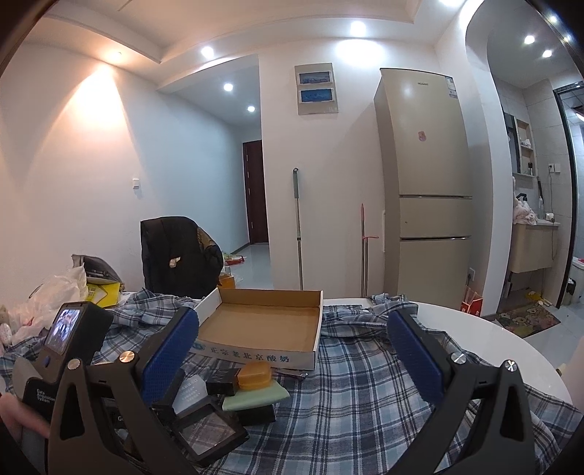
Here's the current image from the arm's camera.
point <453, 227> distance from viewpoint ... 1.092 m
point <186, 203> distance from viewpoint ... 2.622 m
point <222, 85> distance from viewpoint ... 2.172 m
point <379, 384> distance from viewpoint ... 0.241 m
